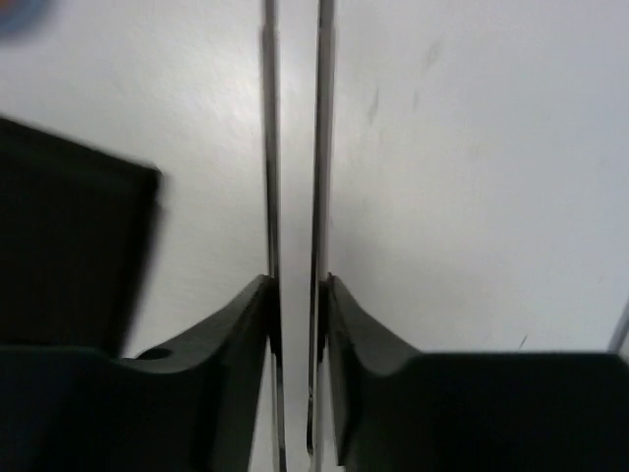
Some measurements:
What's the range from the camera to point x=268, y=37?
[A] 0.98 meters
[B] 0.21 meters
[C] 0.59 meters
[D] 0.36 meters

[B] 0.21 meters

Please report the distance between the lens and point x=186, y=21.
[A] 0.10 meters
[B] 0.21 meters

[B] 0.21 meters

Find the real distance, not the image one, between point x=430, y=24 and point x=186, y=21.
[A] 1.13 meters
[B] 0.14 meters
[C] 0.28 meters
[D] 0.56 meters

[B] 0.14 meters

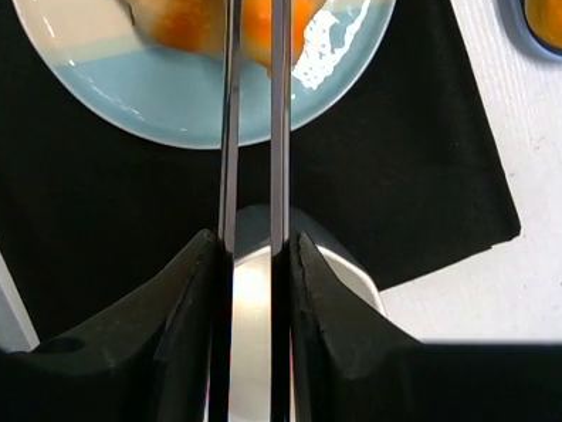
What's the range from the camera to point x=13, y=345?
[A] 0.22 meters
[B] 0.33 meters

[B] 0.33 meters

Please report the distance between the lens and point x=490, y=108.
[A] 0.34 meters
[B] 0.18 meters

[A] 0.34 meters

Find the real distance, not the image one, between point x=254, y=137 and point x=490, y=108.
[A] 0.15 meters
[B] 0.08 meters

[A] 0.15 meters

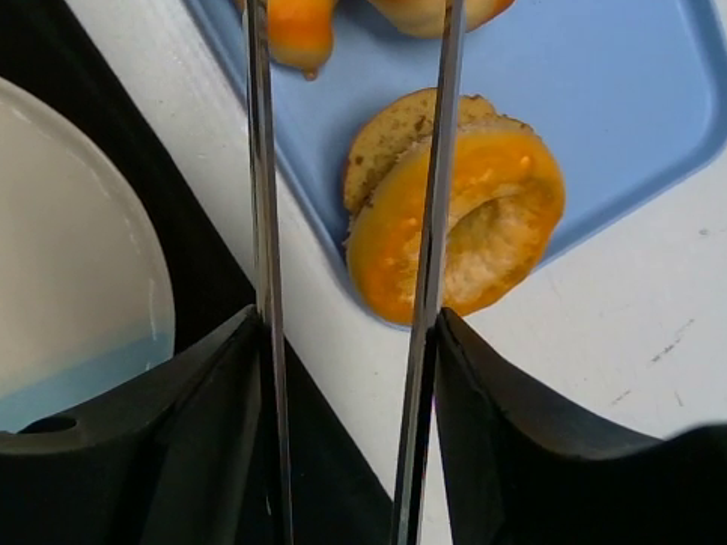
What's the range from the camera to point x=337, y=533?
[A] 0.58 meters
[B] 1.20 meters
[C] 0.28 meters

[C] 0.28 meters

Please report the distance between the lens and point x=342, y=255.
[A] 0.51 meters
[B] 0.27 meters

[B] 0.27 meters

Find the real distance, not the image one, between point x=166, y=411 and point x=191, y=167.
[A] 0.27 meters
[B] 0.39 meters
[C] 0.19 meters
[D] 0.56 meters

[C] 0.19 meters

